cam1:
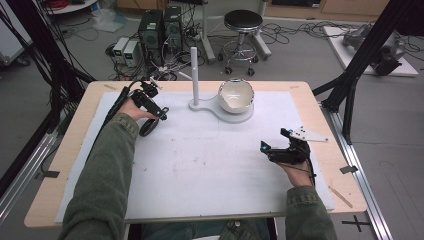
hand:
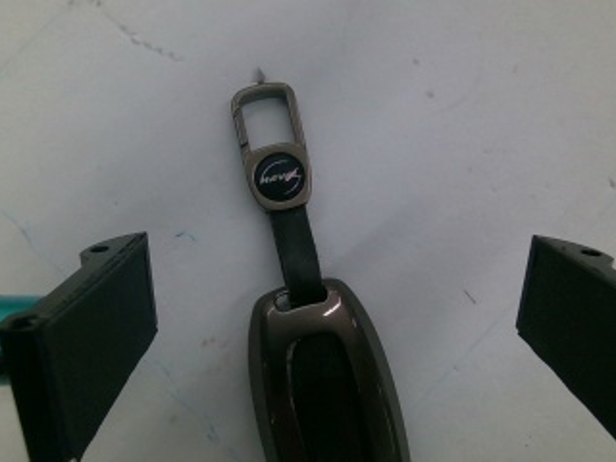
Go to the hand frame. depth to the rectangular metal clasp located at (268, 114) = 14 cm.
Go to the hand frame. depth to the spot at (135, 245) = 9 cm.
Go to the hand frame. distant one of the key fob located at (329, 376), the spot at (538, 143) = The spot at (538, 143).
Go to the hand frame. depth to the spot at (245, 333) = 13 cm.
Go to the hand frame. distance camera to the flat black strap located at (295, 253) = 13 cm.
